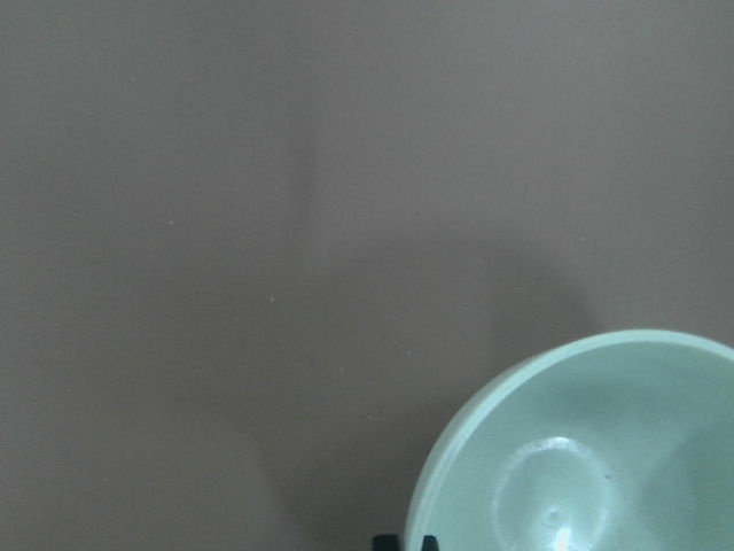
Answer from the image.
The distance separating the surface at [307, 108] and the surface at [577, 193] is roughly 11 cm.
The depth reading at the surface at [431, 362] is 20 cm.
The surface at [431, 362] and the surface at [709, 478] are 10 cm apart.
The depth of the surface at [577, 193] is 21 cm.
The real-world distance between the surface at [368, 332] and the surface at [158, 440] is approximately 9 cm.
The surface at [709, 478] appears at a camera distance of 18 cm.
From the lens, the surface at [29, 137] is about 19 cm away.
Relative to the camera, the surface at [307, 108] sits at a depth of 20 cm.
